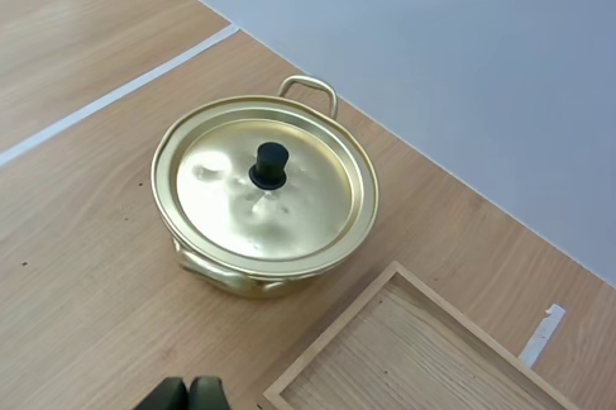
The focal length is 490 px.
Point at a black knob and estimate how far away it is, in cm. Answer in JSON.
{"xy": [271, 163], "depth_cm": 34.0}
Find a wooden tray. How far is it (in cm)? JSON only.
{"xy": [445, 400], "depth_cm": 36.1}
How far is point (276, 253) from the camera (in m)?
0.337
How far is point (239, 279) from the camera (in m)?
0.327
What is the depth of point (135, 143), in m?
0.467
